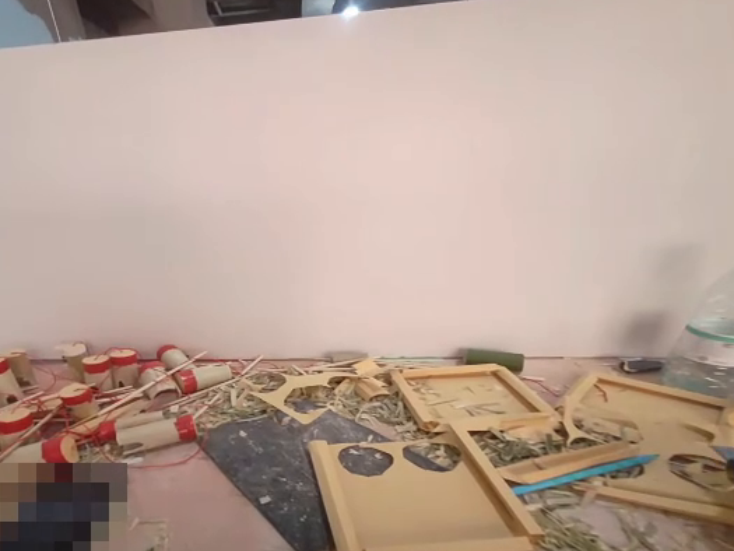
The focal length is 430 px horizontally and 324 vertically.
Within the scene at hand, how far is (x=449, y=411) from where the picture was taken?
1.523 feet

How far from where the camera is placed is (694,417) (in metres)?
0.491

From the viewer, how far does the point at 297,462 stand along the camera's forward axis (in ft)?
1.192

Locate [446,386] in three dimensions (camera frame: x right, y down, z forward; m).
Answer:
(0.093, 0.178, 0.532)

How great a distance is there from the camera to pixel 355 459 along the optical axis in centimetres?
37.7

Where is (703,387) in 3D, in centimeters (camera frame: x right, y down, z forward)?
(37.5, 17.7, 57.3)

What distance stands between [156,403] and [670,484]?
488mm

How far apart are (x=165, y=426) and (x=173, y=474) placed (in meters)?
0.063

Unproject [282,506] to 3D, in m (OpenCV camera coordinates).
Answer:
(-0.065, 0.247, 0.310)

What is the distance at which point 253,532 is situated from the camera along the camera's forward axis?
28.2cm

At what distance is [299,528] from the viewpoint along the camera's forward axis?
28.9 cm

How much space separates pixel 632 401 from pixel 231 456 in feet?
1.437

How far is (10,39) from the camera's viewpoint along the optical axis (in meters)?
1.219

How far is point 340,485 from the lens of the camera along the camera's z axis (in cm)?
33.1

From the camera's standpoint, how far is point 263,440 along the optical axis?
392mm
